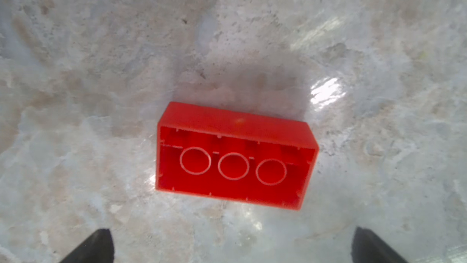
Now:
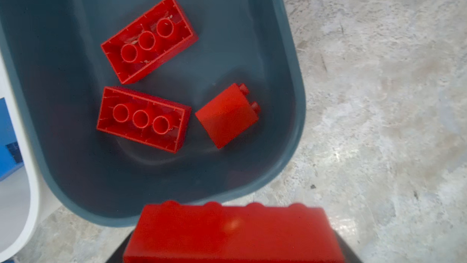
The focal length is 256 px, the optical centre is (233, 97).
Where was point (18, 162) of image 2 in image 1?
out of view
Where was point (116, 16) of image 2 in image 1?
out of view
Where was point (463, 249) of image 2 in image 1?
out of view
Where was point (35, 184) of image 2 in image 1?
out of view
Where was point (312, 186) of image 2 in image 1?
out of view
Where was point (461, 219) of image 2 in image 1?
out of view
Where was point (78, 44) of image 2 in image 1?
out of view
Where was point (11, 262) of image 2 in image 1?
out of view
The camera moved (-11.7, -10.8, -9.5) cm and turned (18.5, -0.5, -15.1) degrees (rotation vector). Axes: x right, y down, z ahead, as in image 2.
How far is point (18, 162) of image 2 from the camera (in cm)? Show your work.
Same point in image 1: out of view, so can't triangulate
Estimated depth ≈ 21.4 cm
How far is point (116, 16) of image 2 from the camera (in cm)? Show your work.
Same point in image 1: out of view, so can't triangulate
Estimated depth ≈ 20.8 cm
